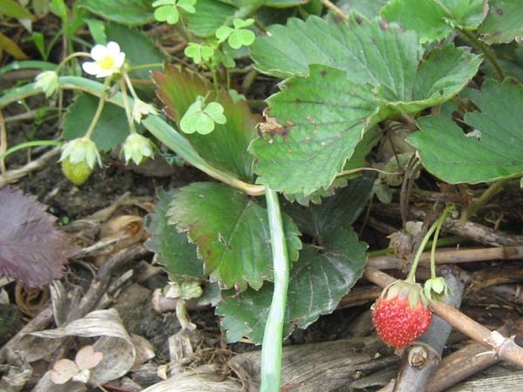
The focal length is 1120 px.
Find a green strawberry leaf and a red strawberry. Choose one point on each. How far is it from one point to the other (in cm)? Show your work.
Green strawberry leaf: pixel (363, 57), depth ≈ 38.4 cm
Red strawberry: pixel (401, 314), depth ≈ 35.1 cm
Gap in the image plane ≈ 8.5 cm
Depth gap = 38.4 - 35.1 = 3.3 cm
Straight-line distance = √(gap in the image plane² + depth gap²) = √(8.5² + 3.3²) = 9.1 cm
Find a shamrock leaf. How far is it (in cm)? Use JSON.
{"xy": [202, 117], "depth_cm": 38.3}
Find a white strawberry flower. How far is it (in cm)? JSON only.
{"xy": [105, 60], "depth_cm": 40.0}
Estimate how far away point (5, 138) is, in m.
0.457
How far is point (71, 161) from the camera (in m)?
0.397
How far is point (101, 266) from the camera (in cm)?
42.9
